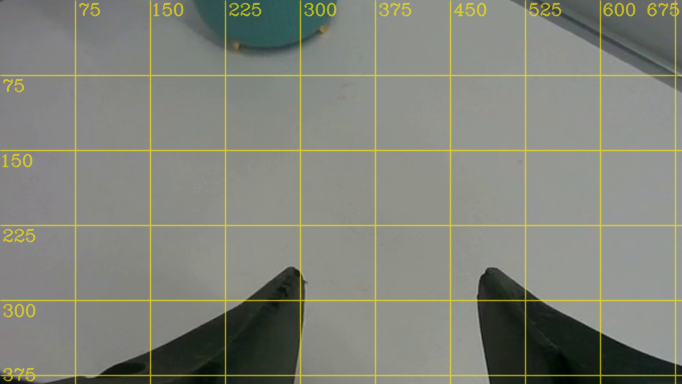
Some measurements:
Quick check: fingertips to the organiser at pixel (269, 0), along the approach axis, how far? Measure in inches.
12.9

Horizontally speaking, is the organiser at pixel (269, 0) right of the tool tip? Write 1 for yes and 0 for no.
0

